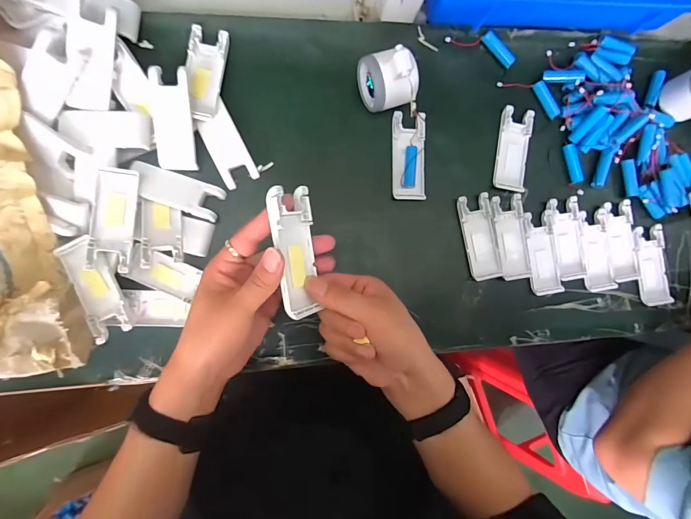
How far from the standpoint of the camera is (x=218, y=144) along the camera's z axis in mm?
398

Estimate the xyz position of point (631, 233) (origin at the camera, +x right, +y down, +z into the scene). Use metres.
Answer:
(0.384, -0.035, 0.477)

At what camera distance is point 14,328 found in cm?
31.6

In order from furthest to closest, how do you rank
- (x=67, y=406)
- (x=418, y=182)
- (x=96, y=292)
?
(x=67, y=406) → (x=418, y=182) → (x=96, y=292)

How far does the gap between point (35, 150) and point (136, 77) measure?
0.123m

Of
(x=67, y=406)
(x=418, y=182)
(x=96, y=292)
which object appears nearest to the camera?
(x=96, y=292)

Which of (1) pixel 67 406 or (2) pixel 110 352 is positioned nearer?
(2) pixel 110 352

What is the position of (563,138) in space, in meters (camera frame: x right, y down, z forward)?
(0.289, -0.160, 0.470)

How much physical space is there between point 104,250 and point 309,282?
0.225 metres

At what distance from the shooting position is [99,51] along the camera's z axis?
0.354 m

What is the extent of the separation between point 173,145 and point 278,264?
8.72 inches

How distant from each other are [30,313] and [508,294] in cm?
50.9

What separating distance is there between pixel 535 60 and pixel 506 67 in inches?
1.66

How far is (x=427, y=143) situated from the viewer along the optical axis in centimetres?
43.8

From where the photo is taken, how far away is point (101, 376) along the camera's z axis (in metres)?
0.386

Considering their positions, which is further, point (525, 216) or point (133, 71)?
point (525, 216)

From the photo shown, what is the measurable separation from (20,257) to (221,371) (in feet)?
0.820

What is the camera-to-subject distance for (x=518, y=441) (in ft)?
3.871

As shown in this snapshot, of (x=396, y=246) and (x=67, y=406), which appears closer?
(x=396, y=246)

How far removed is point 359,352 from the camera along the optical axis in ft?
0.983

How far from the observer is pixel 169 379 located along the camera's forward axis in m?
0.288

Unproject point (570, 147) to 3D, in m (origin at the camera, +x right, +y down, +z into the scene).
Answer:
(0.290, -0.144, 0.458)

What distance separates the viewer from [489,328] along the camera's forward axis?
1.472 feet
